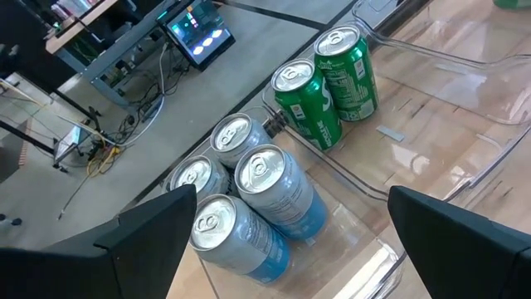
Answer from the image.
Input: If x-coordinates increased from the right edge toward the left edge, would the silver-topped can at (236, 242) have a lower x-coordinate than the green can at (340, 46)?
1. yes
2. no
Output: 2
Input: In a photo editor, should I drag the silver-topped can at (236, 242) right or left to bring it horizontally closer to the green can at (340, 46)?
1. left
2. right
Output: 2
